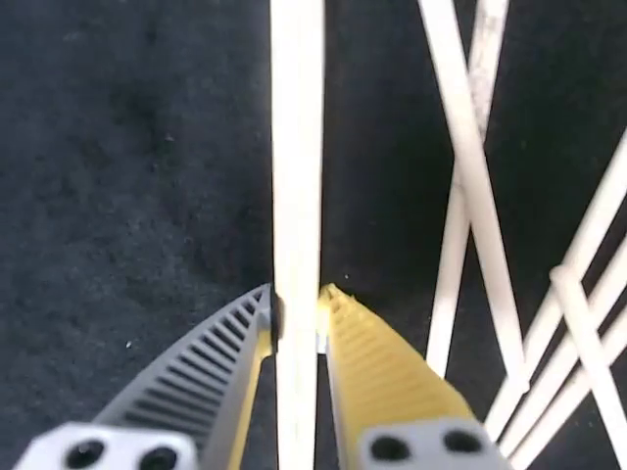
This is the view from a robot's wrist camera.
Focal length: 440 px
Measured from the camera, pixel (x=180, y=433) is 8 cm away.
Looking through the camera, pixel (x=204, y=332) is about 11 cm away.
The straight-line distance between pixel (x=161, y=399) and pixel (x=204, y=332) is 2 cm.
Pixel (x=380, y=404) is at a depth of 9 cm.
